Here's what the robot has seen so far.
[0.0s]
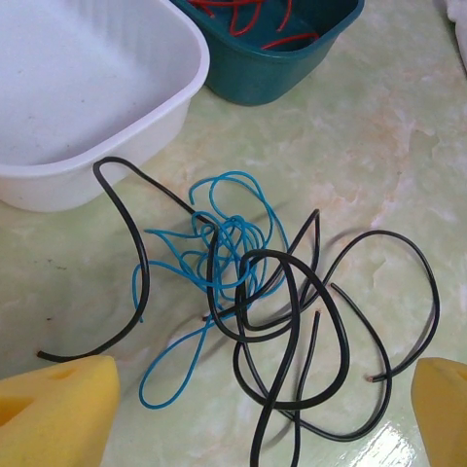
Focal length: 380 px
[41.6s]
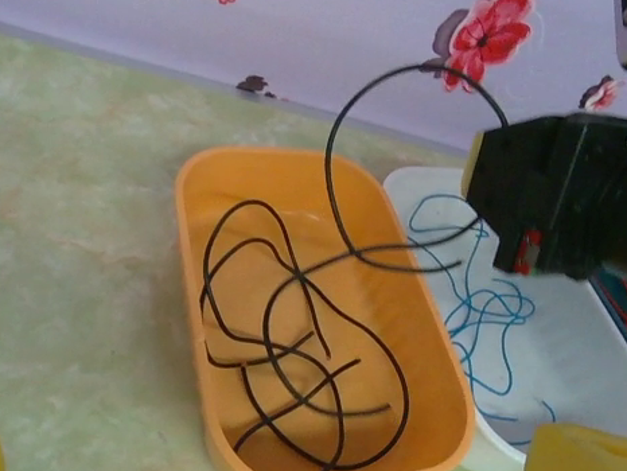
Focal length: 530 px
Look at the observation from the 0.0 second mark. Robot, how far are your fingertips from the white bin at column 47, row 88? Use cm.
26.8 cm

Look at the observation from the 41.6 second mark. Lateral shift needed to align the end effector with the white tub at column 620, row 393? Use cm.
right 26.1 cm

